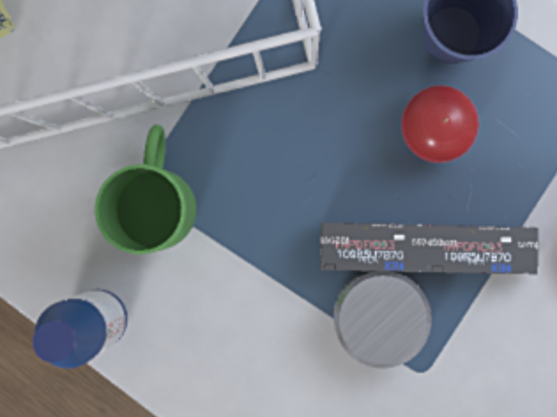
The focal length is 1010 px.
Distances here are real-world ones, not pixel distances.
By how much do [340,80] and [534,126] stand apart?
18.3 cm

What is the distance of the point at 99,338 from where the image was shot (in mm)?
803

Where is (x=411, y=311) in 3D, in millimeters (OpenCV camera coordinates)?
(116, 90, 878)

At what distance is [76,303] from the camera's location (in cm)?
80.4

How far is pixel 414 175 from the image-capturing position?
2.996 ft

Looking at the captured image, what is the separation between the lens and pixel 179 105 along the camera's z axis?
3.017 feet

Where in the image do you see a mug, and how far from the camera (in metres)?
(145,204), 0.914 metres

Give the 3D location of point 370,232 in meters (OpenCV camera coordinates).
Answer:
(0.080, 0.021, 0.878)

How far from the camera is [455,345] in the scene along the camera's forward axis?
35.94 inches

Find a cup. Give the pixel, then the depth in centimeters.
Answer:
(469, 15), 90.9 centimeters

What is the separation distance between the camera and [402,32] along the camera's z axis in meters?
0.914

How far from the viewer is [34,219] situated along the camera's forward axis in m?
0.922

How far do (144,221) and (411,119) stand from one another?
25.5cm

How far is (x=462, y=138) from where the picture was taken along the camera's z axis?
2.807 feet
